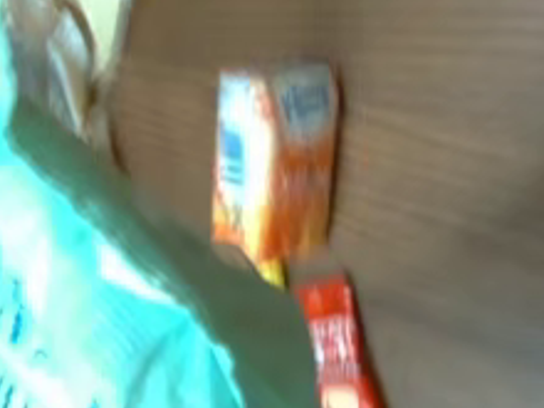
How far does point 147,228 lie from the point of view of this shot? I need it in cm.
9.9cm
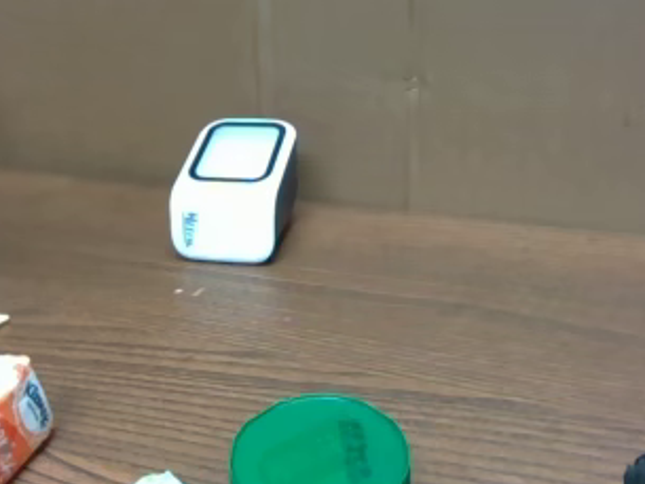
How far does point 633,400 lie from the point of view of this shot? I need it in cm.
39.4cm
